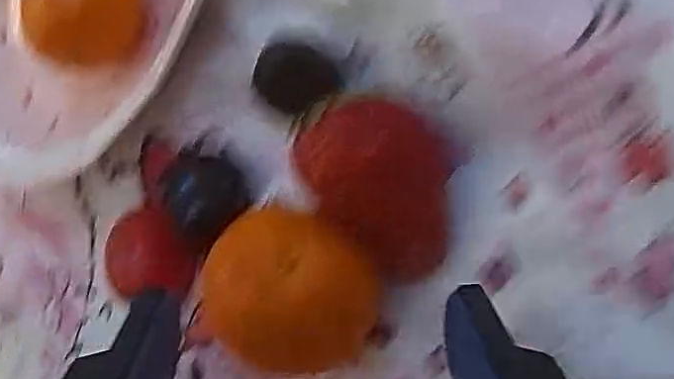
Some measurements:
Does the width of the small orange at (289, 290) fall short of 6 centimeters? Format: JSON Answer: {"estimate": true}
which way does the small orange at (289, 290) need to move to get to the cherry tomato at (146, 253)? left or right? Format: JSON Answer: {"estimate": "left"}
Tell me whether the strawberry at (375, 171) is left or right of the cherry tomato at (146, 253) in the image. Format: JSON Answer: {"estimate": "right"}
On screen, must the cherry tomato at (146, 253) move down or up to reach the strawberry at (375, 171)? Format: JSON Answer: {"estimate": "up"}
